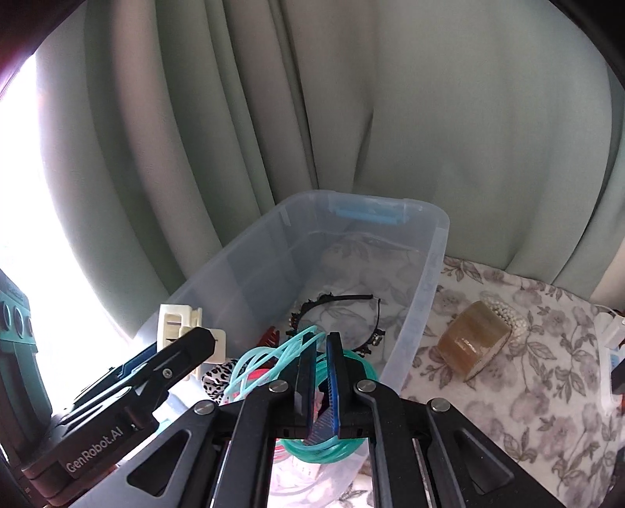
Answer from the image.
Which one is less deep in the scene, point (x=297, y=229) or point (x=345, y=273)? point (x=297, y=229)
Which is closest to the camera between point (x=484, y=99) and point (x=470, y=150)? point (x=484, y=99)
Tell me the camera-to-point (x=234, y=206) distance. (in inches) 11.7
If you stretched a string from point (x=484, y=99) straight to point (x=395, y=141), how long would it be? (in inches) 5.7
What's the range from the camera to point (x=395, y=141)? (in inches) 11.2
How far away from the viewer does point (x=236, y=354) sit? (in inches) 11.3
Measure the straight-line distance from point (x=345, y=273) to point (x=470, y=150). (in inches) 10.9
